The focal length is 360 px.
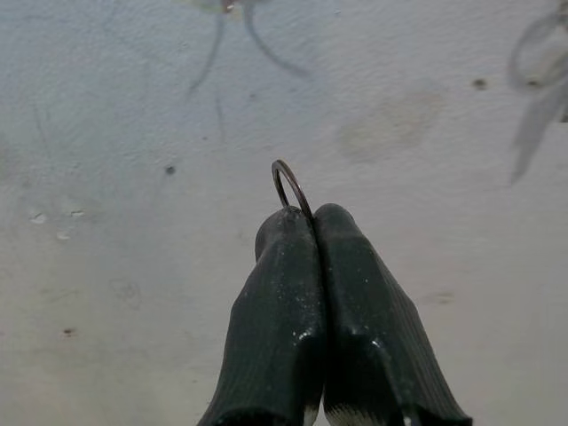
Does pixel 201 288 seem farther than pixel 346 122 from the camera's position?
Yes

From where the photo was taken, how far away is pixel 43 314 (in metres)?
0.372

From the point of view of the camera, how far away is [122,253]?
32.1 cm

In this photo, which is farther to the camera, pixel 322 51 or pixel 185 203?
pixel 185 203

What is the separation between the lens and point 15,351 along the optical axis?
40.6 centimetres

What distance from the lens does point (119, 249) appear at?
1.047 feet

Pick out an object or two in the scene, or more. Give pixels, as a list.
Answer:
- key ring (294,184)

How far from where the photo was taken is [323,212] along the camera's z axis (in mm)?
96

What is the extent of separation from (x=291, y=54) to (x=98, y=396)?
0.436 m

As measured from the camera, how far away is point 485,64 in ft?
0.724

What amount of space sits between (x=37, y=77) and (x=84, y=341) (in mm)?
269

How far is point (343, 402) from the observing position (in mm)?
62

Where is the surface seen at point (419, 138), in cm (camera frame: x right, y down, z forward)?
(9.4, -4.8, 24.7)

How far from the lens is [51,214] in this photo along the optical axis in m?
0.312

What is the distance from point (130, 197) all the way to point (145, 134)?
0.058m

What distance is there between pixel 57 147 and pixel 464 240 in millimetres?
327

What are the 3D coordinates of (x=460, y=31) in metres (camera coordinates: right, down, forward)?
(0.107, -0.106, 0.215)

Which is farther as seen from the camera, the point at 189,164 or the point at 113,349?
the point at 113,349
